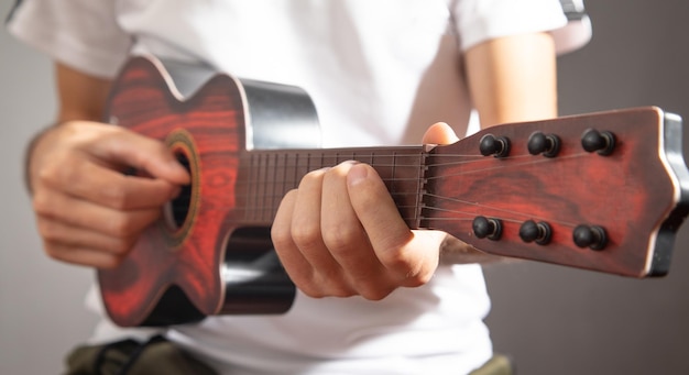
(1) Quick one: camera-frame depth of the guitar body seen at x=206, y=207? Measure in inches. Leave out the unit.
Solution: 33.5
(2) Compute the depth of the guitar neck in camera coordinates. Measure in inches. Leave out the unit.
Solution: 29.5
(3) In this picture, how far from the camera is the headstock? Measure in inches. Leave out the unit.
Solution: 22.4
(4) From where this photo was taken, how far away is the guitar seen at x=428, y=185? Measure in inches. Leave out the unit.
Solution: 25.4
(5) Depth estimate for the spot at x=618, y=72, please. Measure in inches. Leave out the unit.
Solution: 40.9
